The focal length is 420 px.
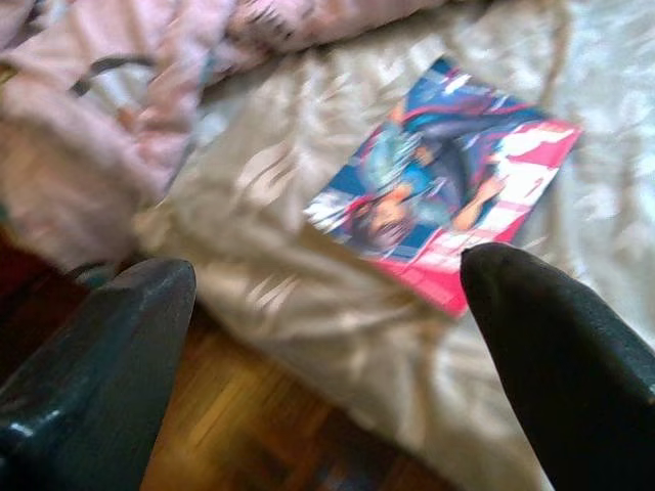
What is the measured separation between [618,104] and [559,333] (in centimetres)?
46.1

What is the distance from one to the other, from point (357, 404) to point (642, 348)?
0.335 m

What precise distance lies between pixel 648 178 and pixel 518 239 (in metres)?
0.150

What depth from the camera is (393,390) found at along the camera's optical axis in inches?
13.33

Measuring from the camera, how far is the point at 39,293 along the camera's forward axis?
2.736ft

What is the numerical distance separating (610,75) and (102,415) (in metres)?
0.543

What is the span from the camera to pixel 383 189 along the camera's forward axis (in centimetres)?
35.7

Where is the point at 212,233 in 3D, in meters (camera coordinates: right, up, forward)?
(-0.109, 0.007, 0.396)

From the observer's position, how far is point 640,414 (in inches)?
2.19

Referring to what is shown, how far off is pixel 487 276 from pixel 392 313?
0.790 ft

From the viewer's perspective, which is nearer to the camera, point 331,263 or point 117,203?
point 331,263

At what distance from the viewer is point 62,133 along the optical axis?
36.9cm

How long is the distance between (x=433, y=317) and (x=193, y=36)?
1.090ft

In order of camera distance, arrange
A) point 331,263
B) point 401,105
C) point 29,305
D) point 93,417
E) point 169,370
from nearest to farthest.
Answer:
point 93,417 < point 169,370 < point 331,263 < point 401,105 < point 29,305

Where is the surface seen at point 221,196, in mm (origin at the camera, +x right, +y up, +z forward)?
(-97, 41, 384)

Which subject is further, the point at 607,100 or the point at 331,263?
the point at 607,100

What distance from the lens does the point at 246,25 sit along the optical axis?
15.95 inches

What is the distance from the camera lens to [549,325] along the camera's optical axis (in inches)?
2.81

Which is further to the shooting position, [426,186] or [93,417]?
[426,186]

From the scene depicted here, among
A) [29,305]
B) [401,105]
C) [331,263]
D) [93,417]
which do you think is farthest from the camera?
[29,305]

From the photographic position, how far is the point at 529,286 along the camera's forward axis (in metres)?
0.078

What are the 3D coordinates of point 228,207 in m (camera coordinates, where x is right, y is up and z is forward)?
(-0.090, 0.031, 0.383)

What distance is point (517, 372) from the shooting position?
8.2 centimetres
